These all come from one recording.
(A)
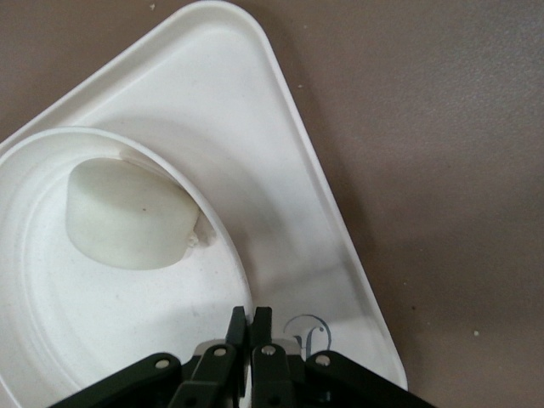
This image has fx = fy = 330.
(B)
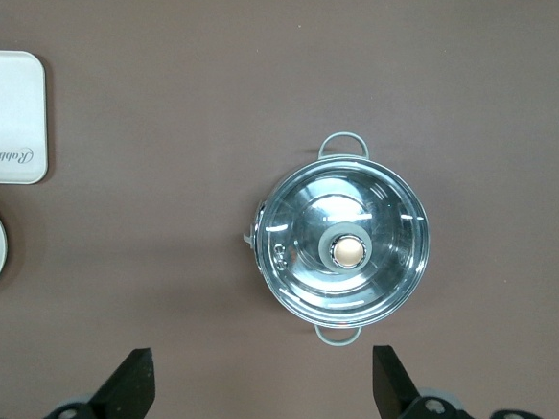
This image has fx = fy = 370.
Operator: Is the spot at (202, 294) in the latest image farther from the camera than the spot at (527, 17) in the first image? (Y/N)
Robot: Y
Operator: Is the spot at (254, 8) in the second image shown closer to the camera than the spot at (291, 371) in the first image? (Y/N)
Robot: N
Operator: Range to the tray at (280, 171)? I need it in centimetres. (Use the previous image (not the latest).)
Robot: 15.8
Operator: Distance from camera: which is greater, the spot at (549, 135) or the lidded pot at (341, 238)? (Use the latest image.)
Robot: spot at (549, 135)
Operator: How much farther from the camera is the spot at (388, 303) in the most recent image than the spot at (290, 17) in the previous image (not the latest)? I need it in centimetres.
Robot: 38.3
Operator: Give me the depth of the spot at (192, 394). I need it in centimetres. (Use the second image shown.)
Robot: 67.9
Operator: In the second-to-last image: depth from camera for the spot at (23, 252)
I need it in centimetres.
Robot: 21.0
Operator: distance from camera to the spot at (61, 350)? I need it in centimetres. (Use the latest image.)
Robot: 68.0
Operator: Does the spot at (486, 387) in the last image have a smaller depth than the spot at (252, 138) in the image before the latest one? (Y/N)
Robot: N
